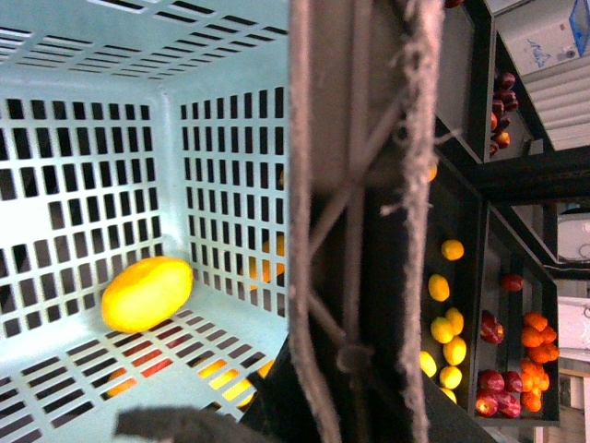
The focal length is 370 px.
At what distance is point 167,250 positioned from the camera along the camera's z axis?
35.3 centimetres

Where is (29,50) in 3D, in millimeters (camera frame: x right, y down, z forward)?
(-146, -97, 200)

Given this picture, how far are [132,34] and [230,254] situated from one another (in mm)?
191

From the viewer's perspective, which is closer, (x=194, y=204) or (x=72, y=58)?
(x=72, y=58)

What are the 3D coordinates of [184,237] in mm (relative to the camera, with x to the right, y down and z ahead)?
(-106, 11, 357)

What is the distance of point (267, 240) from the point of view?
1.003 ft

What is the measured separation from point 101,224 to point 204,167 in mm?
97

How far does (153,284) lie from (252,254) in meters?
0.088

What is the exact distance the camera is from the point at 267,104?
271mm

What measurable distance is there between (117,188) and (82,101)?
0.072m

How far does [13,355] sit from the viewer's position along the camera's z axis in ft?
0.898

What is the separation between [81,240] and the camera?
0.979 ft

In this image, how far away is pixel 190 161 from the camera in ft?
1.084

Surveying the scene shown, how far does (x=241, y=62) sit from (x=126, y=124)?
0.408ft

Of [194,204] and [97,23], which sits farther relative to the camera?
[194,204]

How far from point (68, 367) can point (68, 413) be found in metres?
0.049

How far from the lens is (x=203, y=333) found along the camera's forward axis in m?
0.314

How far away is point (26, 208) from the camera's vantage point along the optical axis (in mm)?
260

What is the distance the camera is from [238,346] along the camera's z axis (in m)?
0.297

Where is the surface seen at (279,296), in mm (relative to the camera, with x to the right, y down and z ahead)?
(-12, 57, 302)
